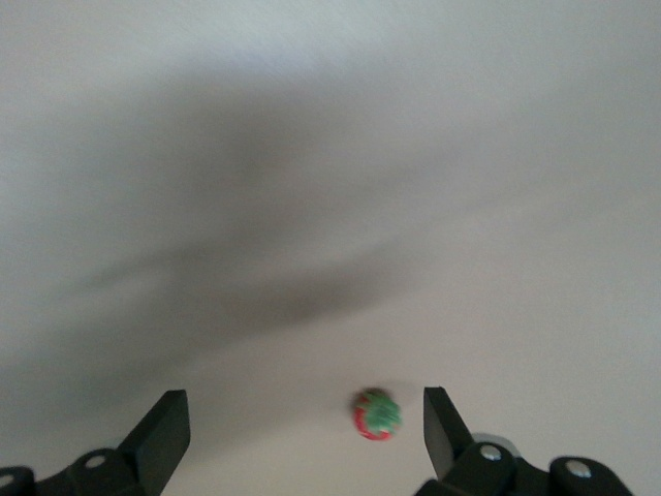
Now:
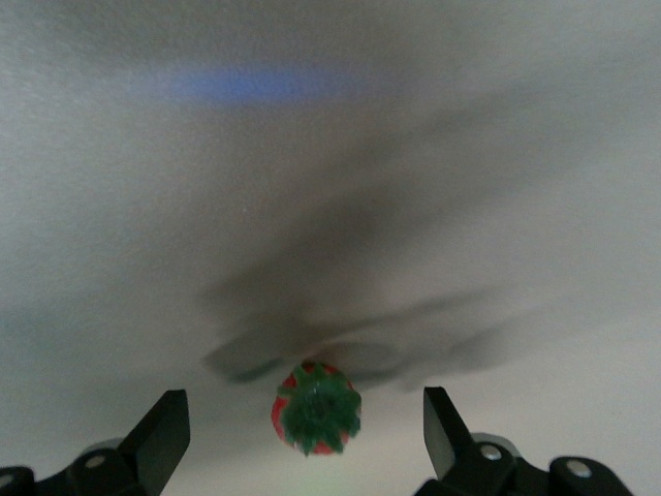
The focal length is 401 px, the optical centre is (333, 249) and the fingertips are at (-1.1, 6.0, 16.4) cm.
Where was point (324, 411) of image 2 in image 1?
[387, 414]
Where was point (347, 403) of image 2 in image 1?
[395, 411]
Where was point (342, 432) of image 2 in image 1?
[394, 426]
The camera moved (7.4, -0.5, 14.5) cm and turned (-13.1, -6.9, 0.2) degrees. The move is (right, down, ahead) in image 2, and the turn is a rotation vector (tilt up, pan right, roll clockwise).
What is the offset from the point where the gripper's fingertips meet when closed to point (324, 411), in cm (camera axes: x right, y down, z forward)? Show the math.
In image 1: (387, 414)
Lens distortion: small
Without the rotation = (387, 414) rotated by (13.1, 6.9, -0.2) degrees = (433, 317)
Parallax in x = 433 − 324 = 109 px
Pixels from centre = 433 − 333 = 100 px
Depth = (focal length × move right − pixels from centre × move ahead) / parallax = (401 × 7.4 − 100 × 14.5) / 109 = (2967.4 − 1450) / 109 = 1517.4 / 109 = 13.9 cm
Right of the camera = (x − centre x) × depth / focal length = (324 − 333) × 13.9 / 401 = -0.3 cm
Down from the camera = (y − centre y) × depth / focal length = (411 − 249) × 13.9 / 401 = 5.6 cm
From the fingertips = (right, down, depth) − fingertips = (-0.3, 5.6, 13.9) − (-1.1, 6.0, 16.4) = (0.8, -0.4, -2.5) cm
Is that point where the fingertips would close? yes
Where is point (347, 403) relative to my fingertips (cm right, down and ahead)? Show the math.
In image 1: (395, 411)
Lens distortion: small
Without the rotation = (395, 411) rotated by (13.1, 6.9, -0.2) degrees = (441, 314)
Parallax in x = 441 − 347 = 94 px
Pixels from centre = 441 − 333 = 108 px
Depth = (focal length × move right − pixels from centre × move ahead) / parallax = (401 × 7.4 − 108 × 14.5) / 94 = (2967.4 − 1566) / 94 = 1401.4 / 94 = 14.9 cm
Right of the camera = (x − centre x) × depth / focal length = (347 − 333) × 14.9 / 401 = 0.5 cm
Down from the camera = (y − centre y) × depth / focal length = (403 − 249) × 14.9 / 401 = 5.7 cm
From the fingertips = (right, down, depth) − fingertips = (0.5, 5.7, 14.9) − (-1.1, 6.0, 16.4) = (1.6, -0.3, -1.5) cm
Is that point where the fingertips would close? yes
